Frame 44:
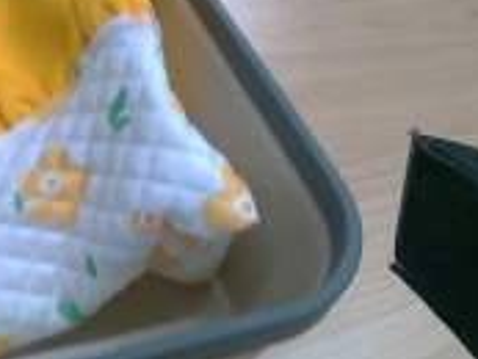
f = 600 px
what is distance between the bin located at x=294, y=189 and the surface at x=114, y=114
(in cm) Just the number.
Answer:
6.5
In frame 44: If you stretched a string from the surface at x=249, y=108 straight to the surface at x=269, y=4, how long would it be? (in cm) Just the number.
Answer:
20.9
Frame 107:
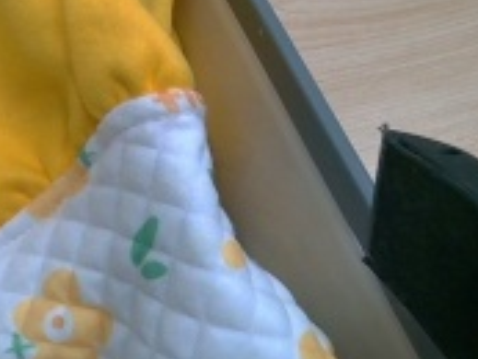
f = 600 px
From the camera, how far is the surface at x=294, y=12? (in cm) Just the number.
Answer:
28.6
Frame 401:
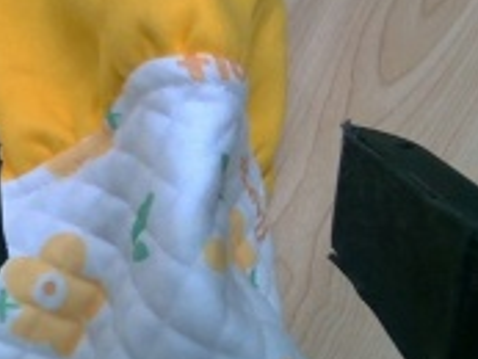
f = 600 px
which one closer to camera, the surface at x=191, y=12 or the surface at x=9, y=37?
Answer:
surface at x=191, y=12
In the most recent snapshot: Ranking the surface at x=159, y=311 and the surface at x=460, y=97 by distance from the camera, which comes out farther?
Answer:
surface at x=460, y=97
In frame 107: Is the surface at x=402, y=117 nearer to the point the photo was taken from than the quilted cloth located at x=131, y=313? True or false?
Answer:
false
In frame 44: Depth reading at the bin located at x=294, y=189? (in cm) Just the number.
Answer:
20.6
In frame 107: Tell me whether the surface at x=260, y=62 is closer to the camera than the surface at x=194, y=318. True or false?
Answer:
false
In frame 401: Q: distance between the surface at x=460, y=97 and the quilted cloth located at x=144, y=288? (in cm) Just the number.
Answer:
16.4
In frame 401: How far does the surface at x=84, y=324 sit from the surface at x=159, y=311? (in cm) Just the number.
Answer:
3.7
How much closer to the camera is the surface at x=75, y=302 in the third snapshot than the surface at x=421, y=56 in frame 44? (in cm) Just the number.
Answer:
27.2
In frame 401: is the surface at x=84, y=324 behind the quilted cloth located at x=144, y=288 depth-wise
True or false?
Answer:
true
